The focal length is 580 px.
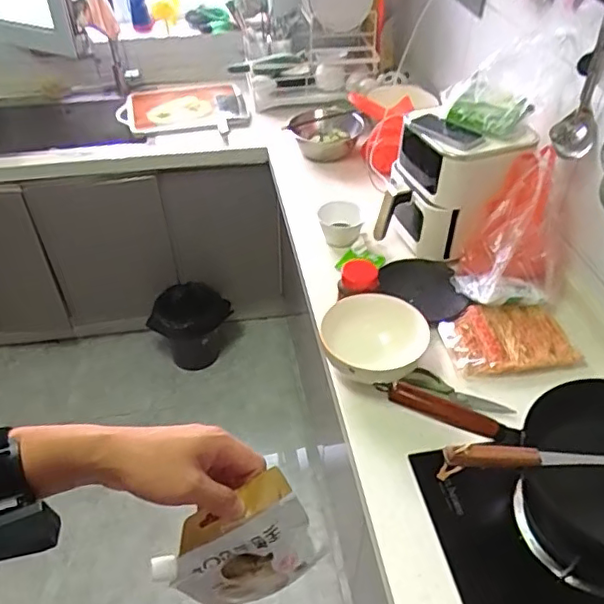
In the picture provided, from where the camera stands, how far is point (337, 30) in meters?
1.865

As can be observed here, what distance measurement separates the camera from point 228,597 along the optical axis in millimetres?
596

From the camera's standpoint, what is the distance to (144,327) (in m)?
2.354

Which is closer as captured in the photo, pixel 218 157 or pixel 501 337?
pixel 501 337

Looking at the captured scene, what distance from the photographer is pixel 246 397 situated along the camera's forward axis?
232.6 cm

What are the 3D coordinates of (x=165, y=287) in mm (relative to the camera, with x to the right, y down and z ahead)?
(-526, -55, 2240)

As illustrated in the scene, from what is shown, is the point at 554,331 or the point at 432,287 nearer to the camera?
the point at 554,331

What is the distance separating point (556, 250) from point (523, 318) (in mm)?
186

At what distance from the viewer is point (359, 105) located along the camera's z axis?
1758mm

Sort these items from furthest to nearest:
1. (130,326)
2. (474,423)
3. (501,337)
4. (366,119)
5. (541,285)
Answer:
(130,326)
(366,119)
(541,285)
(501,337)
(474,423)

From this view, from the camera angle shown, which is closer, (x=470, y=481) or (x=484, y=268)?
(x=470, y=481)

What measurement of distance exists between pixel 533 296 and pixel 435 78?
3.453 ft

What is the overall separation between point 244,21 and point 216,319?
1.015m

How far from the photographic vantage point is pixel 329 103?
191.7cm

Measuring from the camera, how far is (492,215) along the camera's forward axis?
1263mm

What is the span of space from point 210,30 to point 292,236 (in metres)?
0.721

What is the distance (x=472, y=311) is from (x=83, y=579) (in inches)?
51.22

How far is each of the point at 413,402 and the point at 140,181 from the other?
1362 mm

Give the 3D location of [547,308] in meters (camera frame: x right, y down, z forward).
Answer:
(0.531, 0.015, 1.268)

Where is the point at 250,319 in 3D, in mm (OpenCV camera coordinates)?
(-215, 74, 2420)

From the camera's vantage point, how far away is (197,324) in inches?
83.93

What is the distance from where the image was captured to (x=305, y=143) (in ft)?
5.736

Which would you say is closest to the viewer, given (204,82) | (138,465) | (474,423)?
(138,465)
